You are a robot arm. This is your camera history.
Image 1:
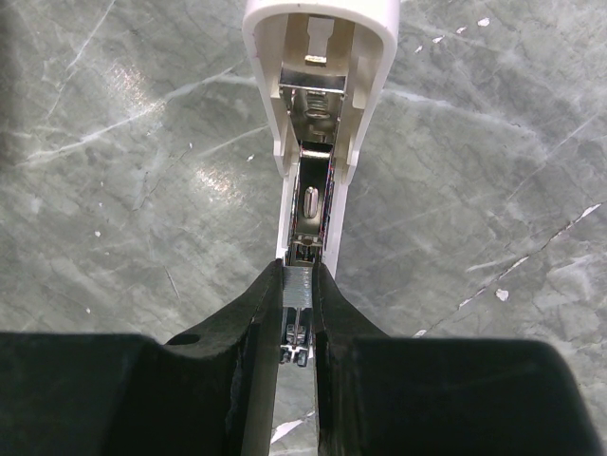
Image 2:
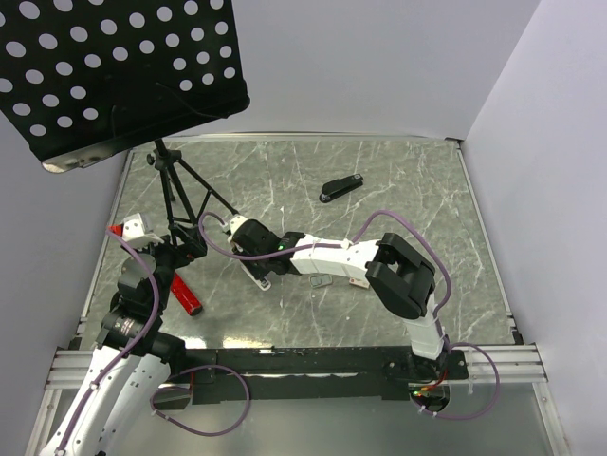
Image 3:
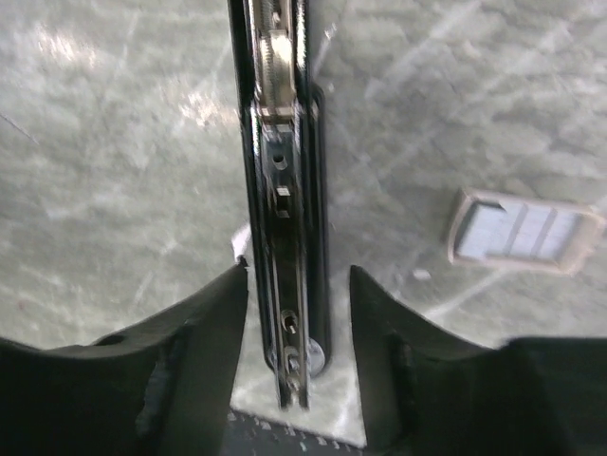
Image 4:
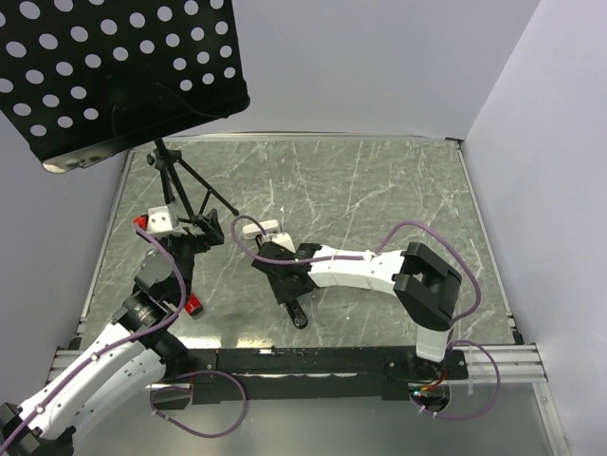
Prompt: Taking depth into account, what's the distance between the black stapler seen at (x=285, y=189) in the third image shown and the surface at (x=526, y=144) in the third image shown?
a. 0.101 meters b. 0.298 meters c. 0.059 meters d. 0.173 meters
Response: a. 0.101 meters

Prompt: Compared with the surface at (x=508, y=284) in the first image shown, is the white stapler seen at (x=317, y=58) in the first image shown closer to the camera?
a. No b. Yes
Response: b. Yes

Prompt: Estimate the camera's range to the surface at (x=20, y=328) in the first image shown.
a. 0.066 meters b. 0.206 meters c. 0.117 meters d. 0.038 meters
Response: b. 0.206 meters

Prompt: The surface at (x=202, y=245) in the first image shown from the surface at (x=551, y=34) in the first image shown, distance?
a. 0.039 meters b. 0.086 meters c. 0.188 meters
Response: c. 0.188 meters

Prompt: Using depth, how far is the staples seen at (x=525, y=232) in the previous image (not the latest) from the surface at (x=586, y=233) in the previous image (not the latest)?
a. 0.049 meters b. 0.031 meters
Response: b. 0.031 meters

